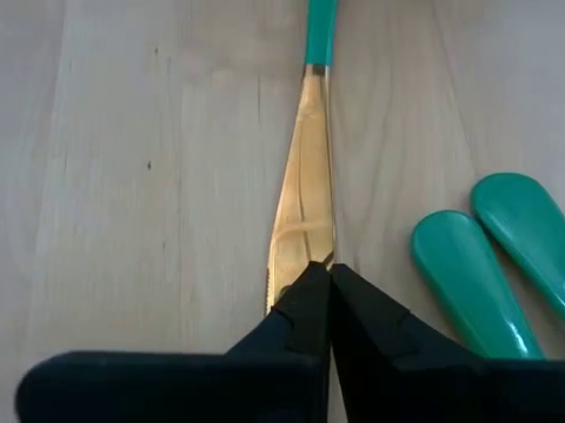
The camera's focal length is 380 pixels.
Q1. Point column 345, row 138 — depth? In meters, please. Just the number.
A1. 0.135

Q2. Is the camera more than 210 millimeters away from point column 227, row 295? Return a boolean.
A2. False

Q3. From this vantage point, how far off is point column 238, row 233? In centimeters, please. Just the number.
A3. 11.9

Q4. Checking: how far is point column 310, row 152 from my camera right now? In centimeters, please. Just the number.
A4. 12.8

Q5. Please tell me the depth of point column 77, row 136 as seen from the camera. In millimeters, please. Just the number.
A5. 125

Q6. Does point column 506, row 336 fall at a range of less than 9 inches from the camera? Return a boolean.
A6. True

